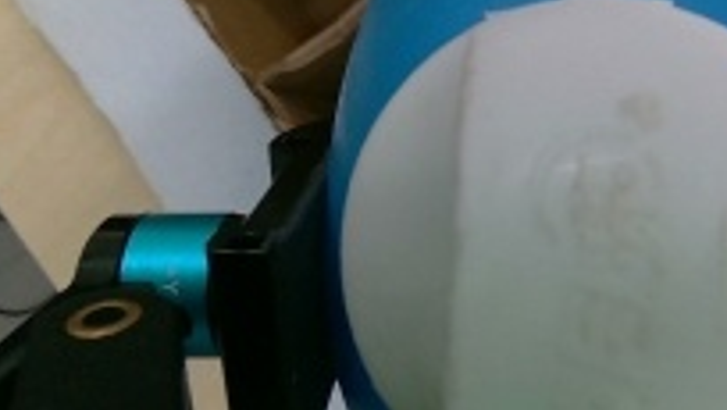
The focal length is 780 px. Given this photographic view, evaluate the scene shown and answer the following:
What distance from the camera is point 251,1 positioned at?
28.6 cm

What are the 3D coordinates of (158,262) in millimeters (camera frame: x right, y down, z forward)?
(-21, 6, 87)

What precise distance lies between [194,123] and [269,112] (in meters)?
0.203

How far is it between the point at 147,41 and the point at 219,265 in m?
0.362

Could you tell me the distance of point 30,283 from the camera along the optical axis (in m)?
1.271

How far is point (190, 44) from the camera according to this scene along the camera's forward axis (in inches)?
16.22

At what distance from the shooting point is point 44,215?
0.455 metres

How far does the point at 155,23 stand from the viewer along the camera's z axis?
418mm

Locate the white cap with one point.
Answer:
[604,279]

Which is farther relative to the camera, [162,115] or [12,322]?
[12,322]

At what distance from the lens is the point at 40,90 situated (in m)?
0.450

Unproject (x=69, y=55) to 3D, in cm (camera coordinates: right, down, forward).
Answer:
(-15.1, -8.0, 43.3)

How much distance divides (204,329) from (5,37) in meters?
0.421

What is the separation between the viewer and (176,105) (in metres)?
0.416

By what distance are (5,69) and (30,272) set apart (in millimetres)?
882

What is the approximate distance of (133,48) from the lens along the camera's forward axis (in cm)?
42.2

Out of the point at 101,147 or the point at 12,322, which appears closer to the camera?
the point at 101,147
